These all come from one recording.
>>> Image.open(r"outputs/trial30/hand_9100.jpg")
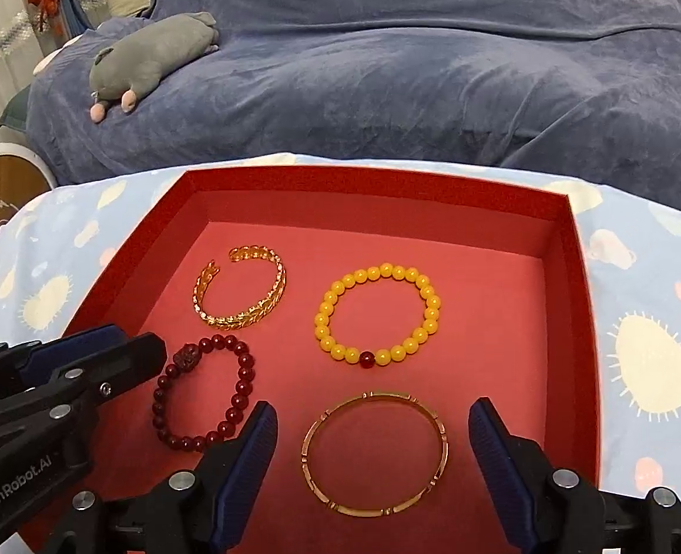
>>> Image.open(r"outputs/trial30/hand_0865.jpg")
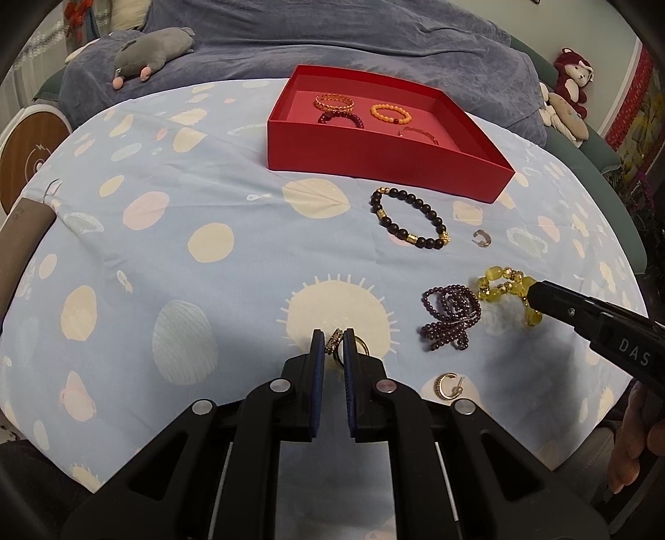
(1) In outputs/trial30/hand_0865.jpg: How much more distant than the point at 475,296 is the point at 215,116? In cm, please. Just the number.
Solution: 10.3
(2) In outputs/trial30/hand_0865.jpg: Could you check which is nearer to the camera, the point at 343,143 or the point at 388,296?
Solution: point at 388,296
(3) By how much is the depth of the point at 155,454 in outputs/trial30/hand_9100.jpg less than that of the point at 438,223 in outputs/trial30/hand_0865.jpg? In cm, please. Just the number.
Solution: 4.7
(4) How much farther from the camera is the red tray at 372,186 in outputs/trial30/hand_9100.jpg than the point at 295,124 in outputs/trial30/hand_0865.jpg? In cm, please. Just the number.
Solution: 2.8
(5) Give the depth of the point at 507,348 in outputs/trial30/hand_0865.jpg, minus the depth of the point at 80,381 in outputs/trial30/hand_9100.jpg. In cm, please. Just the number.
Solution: 6.0
